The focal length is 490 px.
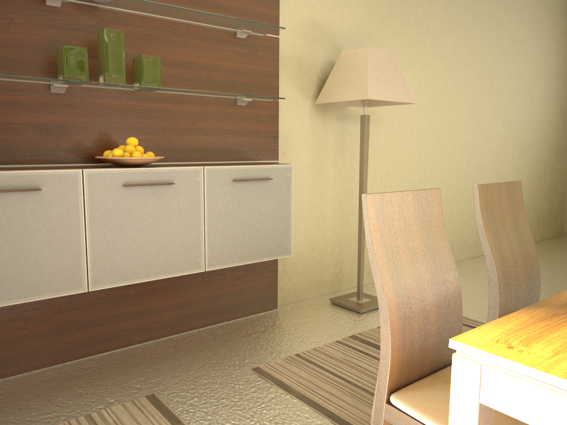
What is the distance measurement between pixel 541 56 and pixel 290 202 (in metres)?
4.22

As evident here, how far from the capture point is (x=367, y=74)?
312 cm

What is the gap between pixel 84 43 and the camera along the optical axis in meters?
2.47

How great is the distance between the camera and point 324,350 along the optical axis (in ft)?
9.12

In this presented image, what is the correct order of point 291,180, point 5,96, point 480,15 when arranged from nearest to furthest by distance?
point 5,96
point 291,180
point 480,15

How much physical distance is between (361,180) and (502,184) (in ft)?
5.39

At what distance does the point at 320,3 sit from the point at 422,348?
2.76 m

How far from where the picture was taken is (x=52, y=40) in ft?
7.80

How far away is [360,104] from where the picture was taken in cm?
371

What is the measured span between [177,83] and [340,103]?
1.29m

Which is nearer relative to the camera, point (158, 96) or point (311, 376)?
point (311, 376)

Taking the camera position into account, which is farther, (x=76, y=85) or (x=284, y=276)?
(x=284, y=276)

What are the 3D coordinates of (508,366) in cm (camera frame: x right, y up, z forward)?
(38, -26, 84)

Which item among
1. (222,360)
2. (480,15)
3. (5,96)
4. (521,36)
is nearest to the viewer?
(5,96)

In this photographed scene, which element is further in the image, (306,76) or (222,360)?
(306,76)

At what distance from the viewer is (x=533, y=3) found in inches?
209

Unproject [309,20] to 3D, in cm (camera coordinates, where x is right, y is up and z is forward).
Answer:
(18, 133, 340)

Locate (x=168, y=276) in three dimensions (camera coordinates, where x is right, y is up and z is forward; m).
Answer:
(-0.59, -0.33, 2.53)

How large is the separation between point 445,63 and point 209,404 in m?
3.63

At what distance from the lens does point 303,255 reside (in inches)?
142

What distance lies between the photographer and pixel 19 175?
6.71ft

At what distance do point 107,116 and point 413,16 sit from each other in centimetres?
276

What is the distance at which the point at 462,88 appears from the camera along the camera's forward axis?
465 cm
